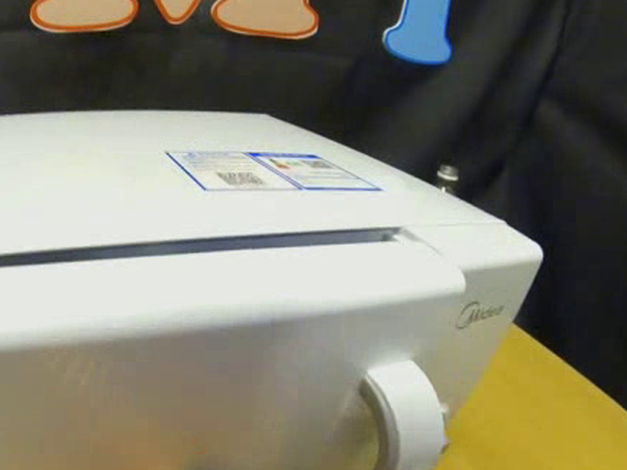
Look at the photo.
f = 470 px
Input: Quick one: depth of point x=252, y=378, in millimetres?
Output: 115 mm.
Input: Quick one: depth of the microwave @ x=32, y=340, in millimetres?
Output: 79 mm.
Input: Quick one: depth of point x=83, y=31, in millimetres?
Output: 417 mm.
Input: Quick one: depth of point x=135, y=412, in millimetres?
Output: 101 mm.
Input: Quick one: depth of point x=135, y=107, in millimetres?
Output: 489 mm.
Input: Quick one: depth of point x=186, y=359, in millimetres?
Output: 101 mm.
